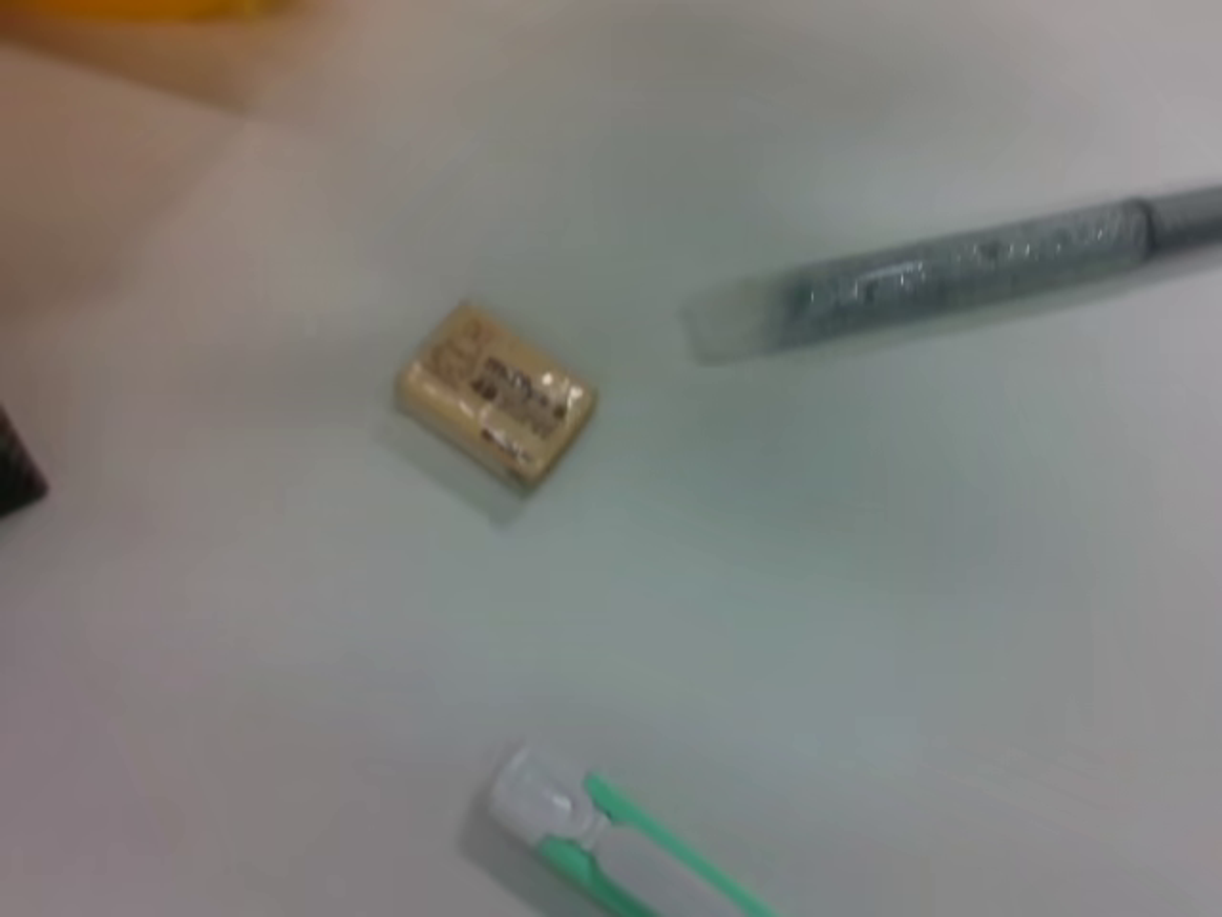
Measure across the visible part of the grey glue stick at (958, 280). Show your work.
True span ≈ 1.6 cm
Edge pixels: (949, 237), (965, 310)
Apparent span = √((965 - 949)² + (310 - 237)²) = 75 px
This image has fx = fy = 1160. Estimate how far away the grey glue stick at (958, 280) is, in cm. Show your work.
Distance = focal length · true span / apparent span = 1160 · 1.6 / 75 = 24.7 cm
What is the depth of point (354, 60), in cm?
24.5
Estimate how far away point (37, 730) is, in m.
0.20
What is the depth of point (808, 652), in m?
0.22
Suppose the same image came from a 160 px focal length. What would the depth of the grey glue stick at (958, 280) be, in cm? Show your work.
Distance = focal length · true span / apparent span = 160 · 1.6 / 75 = 3.4 cm
